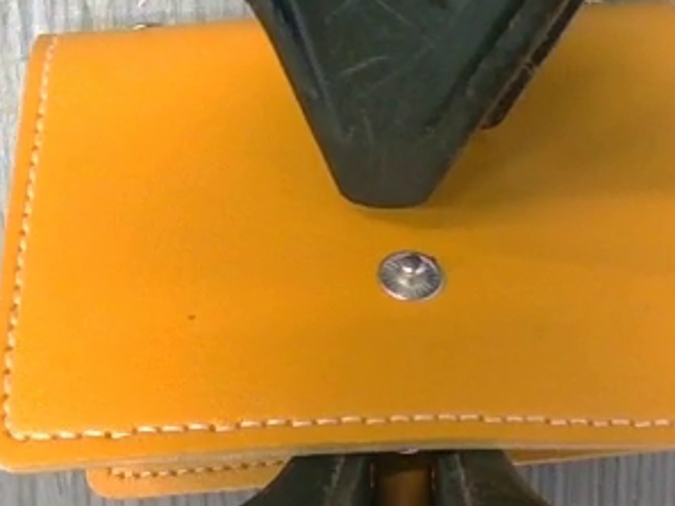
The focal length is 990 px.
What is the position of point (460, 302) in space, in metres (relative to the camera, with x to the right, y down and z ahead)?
(0.017, 0.007, 0.129)

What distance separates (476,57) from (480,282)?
0.110ft

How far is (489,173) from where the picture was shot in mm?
141

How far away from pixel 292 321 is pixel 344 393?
0.012 m

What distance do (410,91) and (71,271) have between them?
0.161ft

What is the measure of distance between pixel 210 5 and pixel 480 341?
78mm

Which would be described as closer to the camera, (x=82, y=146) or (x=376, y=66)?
(x=376, y=66)

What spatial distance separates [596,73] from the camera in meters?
0.150

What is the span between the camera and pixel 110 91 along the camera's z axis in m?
0.147

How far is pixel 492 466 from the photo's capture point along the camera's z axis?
0.374ft

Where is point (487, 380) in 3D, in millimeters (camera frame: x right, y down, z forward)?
(19, 16, 123)

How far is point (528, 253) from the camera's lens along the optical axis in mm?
134

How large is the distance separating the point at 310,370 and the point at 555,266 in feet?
0.122

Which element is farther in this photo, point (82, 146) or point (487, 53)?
point (82, 146)

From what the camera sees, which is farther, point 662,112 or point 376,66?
point 662,112

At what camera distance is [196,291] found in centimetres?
12.8

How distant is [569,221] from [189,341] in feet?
0.180

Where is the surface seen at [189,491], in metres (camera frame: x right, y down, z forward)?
(-0.024, 0.039, 0.160)

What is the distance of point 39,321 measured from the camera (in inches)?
4.90

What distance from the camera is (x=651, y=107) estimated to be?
14.8cm

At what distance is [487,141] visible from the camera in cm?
14.4
